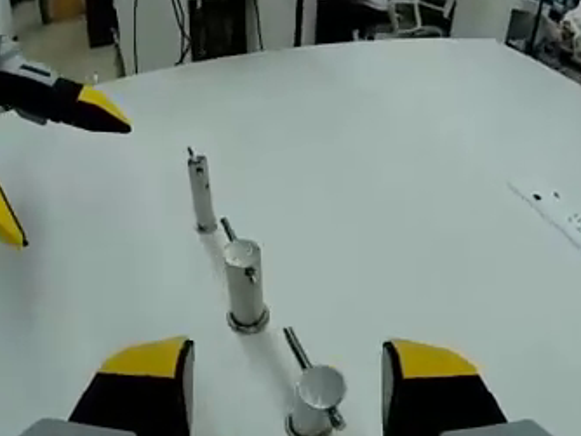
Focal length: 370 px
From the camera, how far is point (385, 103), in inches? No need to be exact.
18
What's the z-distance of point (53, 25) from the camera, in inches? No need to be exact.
146
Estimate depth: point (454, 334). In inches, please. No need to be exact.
9
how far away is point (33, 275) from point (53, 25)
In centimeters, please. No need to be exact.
526
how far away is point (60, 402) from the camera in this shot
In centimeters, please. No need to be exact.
17
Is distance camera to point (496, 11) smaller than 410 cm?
yes
